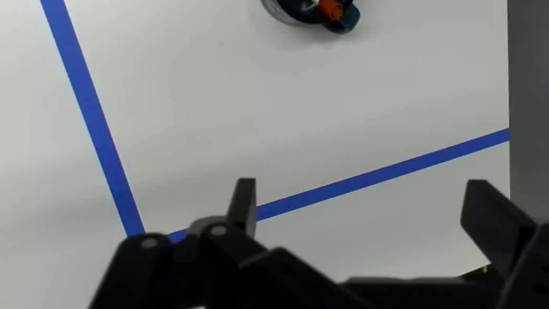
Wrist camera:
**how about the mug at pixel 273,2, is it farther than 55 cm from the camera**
nope

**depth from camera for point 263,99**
54 cm

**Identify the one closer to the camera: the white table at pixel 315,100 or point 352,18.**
point 352,18

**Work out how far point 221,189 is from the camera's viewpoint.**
56 cm

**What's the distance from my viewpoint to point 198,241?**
11 cm

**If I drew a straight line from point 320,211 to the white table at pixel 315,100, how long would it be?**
18 cm

